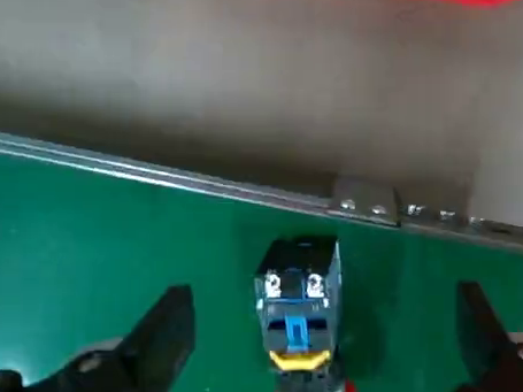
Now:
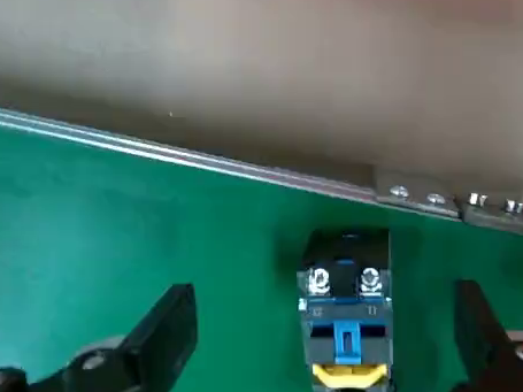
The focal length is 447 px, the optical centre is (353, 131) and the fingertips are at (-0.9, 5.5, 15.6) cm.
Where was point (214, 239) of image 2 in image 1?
[191, 247]
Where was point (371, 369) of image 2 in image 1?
[317, 354]
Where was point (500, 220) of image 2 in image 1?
[428, 229]
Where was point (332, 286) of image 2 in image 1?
[283, 288]
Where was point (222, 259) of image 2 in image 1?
[198, 263]
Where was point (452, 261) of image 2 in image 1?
[391, 262]
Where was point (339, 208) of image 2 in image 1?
[297, 219]
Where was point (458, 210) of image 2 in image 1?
[396, 220]
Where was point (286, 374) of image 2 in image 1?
[252, 357]
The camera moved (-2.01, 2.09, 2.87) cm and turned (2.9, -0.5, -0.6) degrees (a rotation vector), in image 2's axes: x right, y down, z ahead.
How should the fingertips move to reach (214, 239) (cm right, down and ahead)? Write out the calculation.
Match in image 1: (191, 247)
Lens distortion: small
Without the rotation = (191, 247) rotated by (-2.9, 0.5, 0.6) degrees = (192, 269)
Parallax in y = 269 − 239 = 30 px
Pixels from centre = 269 − 131 = 138 px
Depth = (focal length × move down − pixels from centre × move ahead) / parallax = (447 × 2.09 − 138 × 2.87) / 30 = (934.23 − 396.06) / 30 = 538.17 / 30 = 17.9 cm
Right of the camera = (x − centre x) × depth / focal length = (214 − 353) × 17.9 / 447 = -5.6 cm
Down from the camera = (y − centre y) × depth / focal length = (239 − 131) × 17.9 / 447 = 4.3 cm
From the fingertips = (right, down, depth) − fingertips = (-5.6, 4.3, 17.9) − (-0.9, 5.5, 15.6) = (-4.7, -1.2, 2.3) cm
Between the fingers? no
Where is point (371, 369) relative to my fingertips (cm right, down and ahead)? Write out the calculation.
Match in image 1: (317, 354)
Lens distortion: small
Without the rotation = (317, 354) rotated by (-2.9, 0.5, 0.6) degrees = (317, 382)
Parallax in x = 317 − 371 = -54 px
Pixels from centre = 317 − 353 = -36 px
Depth = (focal length × move right − pixels from centre × move ahead) / parallax = (447 × (-2.01) − (-36) × 2.87) / (-54) = (-898.47 − (-103.32)) / (-54) = -795.15 / (-54) = 14.7 cm
Right of the camera = (x − centre x) × depth / focal length = (371 − 353) × 14.7 / 447 = 0.6 cm
Down from the camera = (y − centre y) × depth / focal length = (369 − 131) × 14.7 / 447 = 7.8 cm
From the fingertips = (right, down, depth) − fingertips = (0.6, 7.8, 14.7) − (-0.9, 5.5, 15.6) = (1.5, 2.3, -0.9) cm
Between the fingers? no
